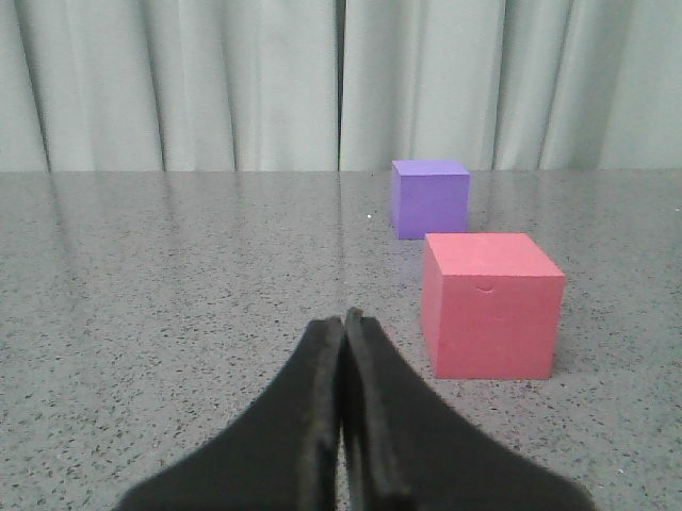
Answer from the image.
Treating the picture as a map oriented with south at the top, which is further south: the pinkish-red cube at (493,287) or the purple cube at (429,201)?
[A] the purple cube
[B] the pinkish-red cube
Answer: A
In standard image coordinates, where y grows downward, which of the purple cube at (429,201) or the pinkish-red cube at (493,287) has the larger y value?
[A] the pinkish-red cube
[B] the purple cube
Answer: A
